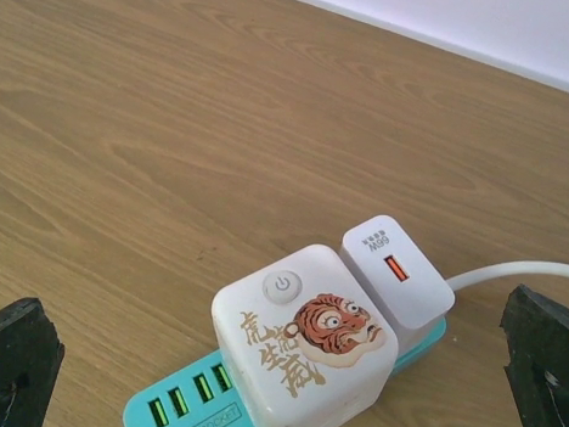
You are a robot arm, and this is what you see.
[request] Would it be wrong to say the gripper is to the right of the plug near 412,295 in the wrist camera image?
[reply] yes
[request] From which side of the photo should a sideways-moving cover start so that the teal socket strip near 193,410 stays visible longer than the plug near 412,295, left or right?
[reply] right
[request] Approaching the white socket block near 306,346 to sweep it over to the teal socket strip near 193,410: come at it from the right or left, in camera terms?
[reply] right
